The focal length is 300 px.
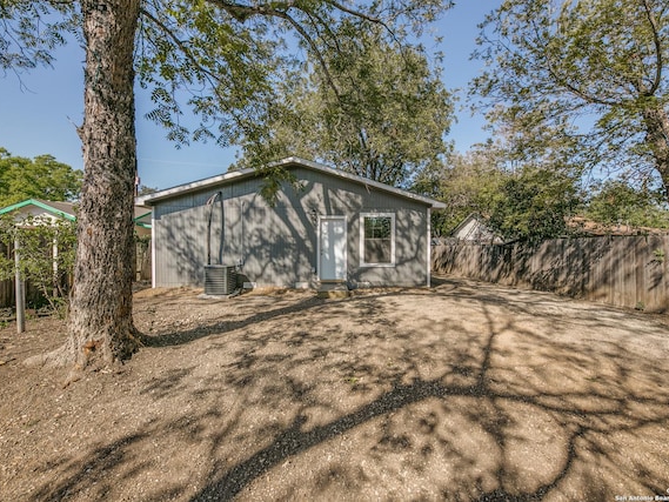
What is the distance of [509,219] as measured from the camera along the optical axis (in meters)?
10.2

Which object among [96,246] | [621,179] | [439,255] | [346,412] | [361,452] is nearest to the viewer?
[361,452]

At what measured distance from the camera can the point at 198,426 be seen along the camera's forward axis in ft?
7.97

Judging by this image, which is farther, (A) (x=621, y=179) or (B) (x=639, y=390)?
(A) (x=621, y=179)

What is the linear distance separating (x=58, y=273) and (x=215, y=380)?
3.89m

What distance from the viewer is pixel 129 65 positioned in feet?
11.2

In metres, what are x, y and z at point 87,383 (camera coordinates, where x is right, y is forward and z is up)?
(-2.44, 2.99, -1.31)

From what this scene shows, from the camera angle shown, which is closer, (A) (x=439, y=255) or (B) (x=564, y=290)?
(B) (x=564, y=290)

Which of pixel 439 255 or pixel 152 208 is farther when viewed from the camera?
pixel 439 255

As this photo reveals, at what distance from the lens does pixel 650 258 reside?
6.13 metres

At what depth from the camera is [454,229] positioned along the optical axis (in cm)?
2545

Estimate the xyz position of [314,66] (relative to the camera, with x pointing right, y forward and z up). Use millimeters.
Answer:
(-506, 7715, 4772)

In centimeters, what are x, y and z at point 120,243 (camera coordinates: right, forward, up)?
(-236, 334, 8)

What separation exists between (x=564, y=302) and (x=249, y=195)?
28.0ft

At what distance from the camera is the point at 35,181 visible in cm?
2420

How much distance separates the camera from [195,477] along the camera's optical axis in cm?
197

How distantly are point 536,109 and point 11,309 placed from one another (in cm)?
1291

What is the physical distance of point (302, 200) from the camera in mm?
8801

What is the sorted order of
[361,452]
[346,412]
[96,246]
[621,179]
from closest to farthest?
[361,452]
[346,412]
[96,246]
[621,179]

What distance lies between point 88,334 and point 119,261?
2.67 ft

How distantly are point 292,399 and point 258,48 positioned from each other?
628 centimetres

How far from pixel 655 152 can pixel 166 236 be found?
503 inches

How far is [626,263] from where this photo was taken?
262 inches
